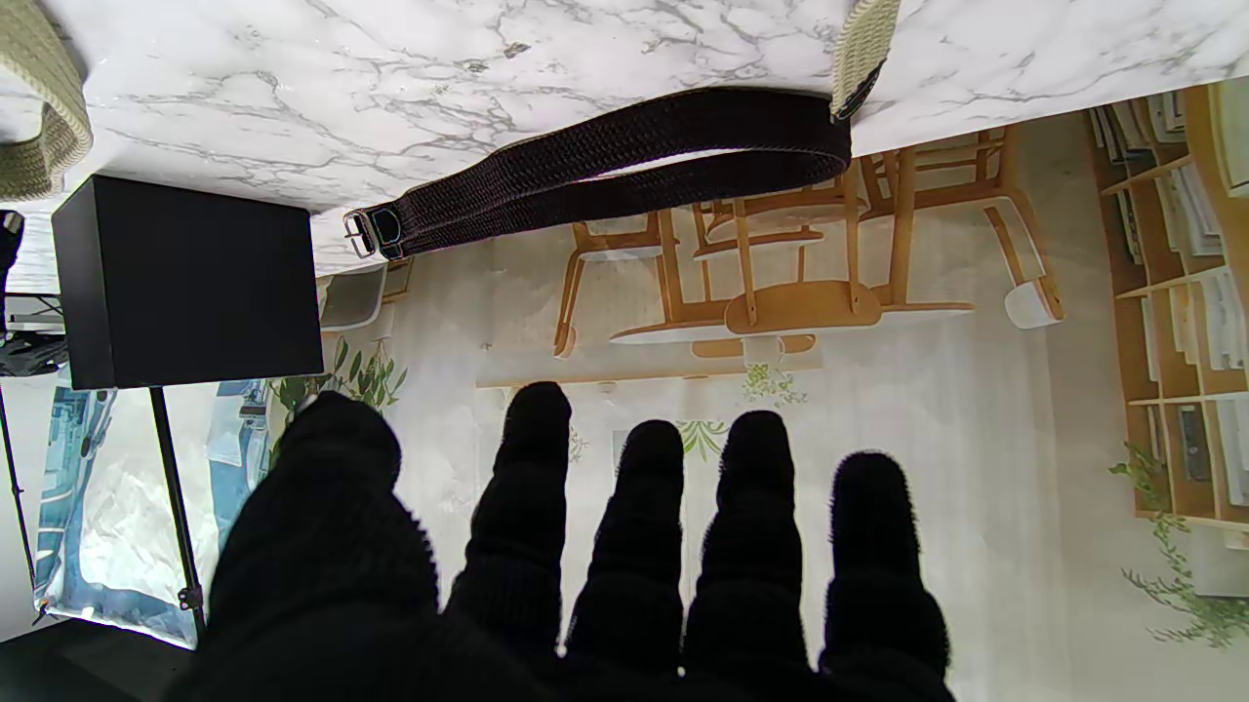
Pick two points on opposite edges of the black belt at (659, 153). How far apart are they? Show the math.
Physical size ~ 36.7 cm
Edges: (384, 202), (848, 120)
Apparent size = sqrt((848 - 384)**2 + (202 - 120)**2) = 471 px
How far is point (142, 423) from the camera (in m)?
1.39
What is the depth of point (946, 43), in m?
0.27
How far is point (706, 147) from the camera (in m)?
0.30
